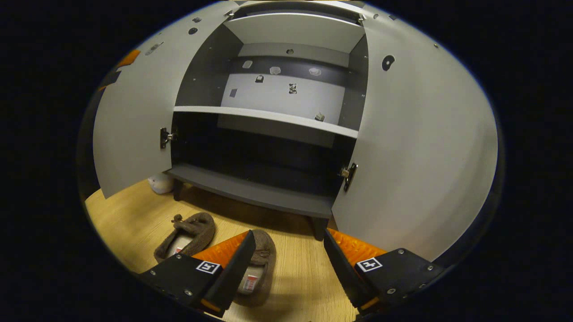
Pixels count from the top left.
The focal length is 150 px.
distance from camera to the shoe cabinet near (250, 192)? 0.319 metres
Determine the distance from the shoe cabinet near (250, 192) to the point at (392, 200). 0.282 metres
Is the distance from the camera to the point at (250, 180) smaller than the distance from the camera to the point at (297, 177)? yes
